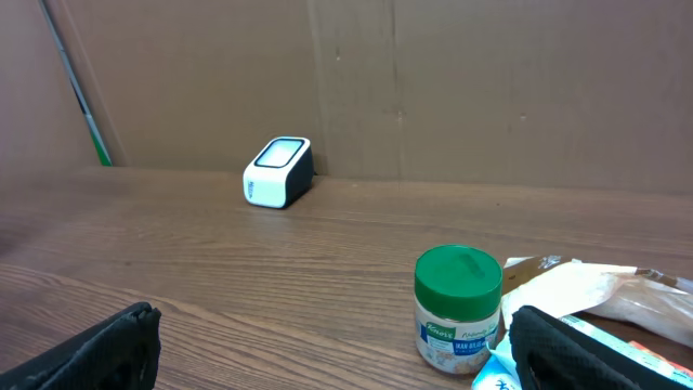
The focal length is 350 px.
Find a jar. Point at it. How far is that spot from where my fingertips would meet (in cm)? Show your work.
Where the fingertips would meet: at (342, 322), depth ≈ 9.5 cm
Jar: at (458, 274), depth ≈ 26.5 cm
Forward = object depth - fingertip depth = 26.5 - 9.5 = 17.0 cm
Right of the fingertips ≈ 8.7 cm
Down from the fingertips ≈ 2.7 cm
Distance = √(forward² + right² + down²) = √(17.0² + 8.7² + 2.7²) = 19.3 cm
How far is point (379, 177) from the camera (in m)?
0.67
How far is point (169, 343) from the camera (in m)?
0.34
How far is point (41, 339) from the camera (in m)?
0.37
